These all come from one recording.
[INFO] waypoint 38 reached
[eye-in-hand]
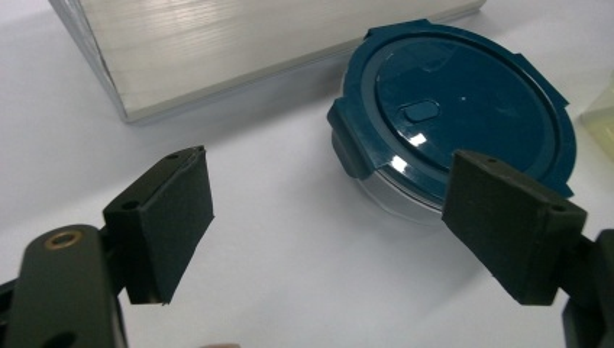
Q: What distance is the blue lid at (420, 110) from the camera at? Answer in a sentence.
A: It's 0.186 metres away.
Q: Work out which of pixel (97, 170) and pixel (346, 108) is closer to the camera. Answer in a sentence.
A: I'd say pixel (346, 108).
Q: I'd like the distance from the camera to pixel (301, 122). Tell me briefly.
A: Somewhere near 0.258 metres.
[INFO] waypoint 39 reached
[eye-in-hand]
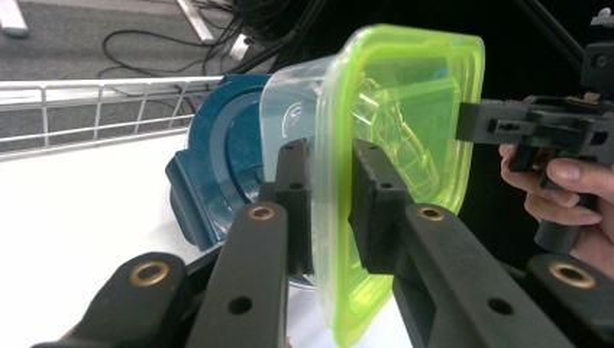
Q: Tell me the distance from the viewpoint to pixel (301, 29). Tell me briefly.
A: Approximately 1.228 metres.
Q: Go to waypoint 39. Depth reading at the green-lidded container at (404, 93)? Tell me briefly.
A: About 0.177 metres.
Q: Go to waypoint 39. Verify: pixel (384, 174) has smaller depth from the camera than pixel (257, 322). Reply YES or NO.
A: NO
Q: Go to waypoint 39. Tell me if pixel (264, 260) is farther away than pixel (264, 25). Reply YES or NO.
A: NO
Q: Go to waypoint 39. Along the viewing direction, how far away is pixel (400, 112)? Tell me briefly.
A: Roughly 0.182 metres from the viewpoint.
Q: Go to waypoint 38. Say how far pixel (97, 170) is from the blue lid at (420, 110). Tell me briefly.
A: Straight line: 0.216 metres.
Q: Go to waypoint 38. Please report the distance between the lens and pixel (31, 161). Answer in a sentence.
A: It's about 0.211 metres away.
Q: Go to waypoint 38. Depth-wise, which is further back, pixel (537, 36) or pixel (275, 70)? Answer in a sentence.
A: I'd go with pixel (537, 36).
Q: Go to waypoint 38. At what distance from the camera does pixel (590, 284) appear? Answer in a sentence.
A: It's 0.065 metres away.
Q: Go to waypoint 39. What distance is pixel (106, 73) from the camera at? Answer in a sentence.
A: I'd estimate 1.090 metres.
